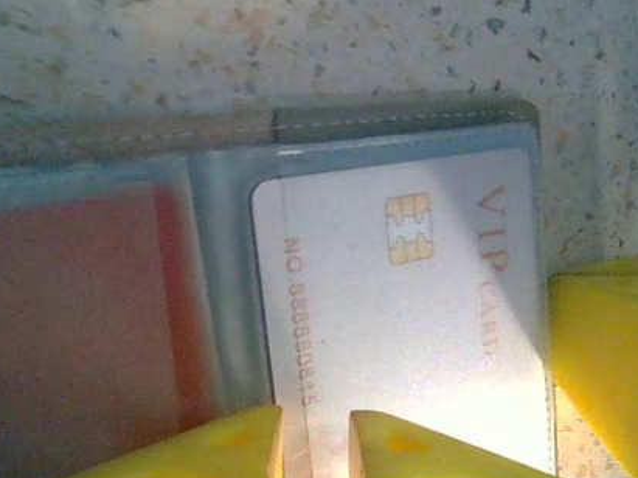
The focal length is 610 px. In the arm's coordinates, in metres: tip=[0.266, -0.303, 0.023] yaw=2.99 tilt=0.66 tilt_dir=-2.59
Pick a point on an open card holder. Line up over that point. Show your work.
Open card holder: pixel (402, 123)
Going straight down, the gripper lands at: (297, 428)
Error right in the picture ≈ 0.024 m
Error up in the picture ≈ 0.050 m
Picture right, in the arm's axes = (cos(yaw), sin(yaw)) = (cos(2.99), sin(2.99)) = (-0.989, 0.151)
Picture up, in the arm's axes = (-sin(yaw), cos(yaw)) = (-0.151, -0.989)
Move = error right × picture right + error up × picture up = 0.024 × (-0.989, 0.151) + 0.050 × (-0.151, -0.989) = (-0.031, -0.046) m
Target = tip + move = (0.266, -0.303) + (-0.031, -0.046) = (0.235, -0.349) m
Distance to move = √((-0.031)² + (-0.046)²) = 0.055 m
Already lined up (within 0.02 m)? 0.055 ≥ 0.02, so no
